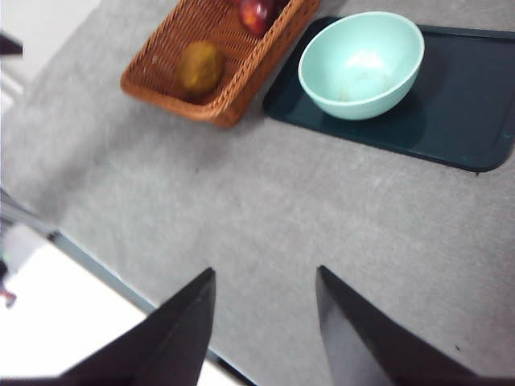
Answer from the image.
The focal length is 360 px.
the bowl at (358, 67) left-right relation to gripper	right
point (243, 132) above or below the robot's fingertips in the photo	above
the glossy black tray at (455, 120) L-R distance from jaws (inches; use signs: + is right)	7.3
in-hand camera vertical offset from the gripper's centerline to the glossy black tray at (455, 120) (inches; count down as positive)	-0.4
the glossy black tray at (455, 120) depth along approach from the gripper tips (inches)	9.8
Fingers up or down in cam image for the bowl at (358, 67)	up
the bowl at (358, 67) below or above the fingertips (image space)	above
